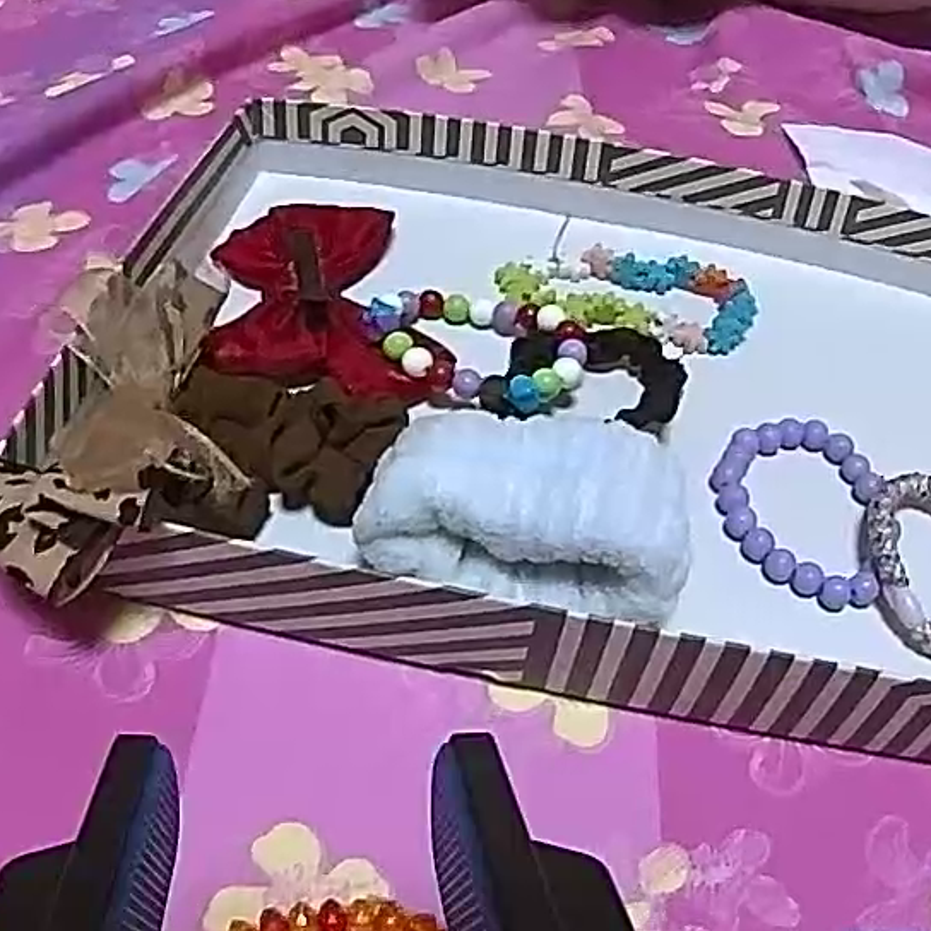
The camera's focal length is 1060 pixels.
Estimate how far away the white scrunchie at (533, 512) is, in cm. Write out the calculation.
True span ≈ 8.0 cm
Edge pixels: (374, 474), (692, 536)
Span in the image = √((692 − 374)² + (536 − 474)²) = 324 px
Depth = focal length × true span / span in the image = 1060 × 8.0 / 324 = 26.2 cm
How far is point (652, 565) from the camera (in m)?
0.241
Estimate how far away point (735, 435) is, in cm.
31.3
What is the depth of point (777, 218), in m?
0.375
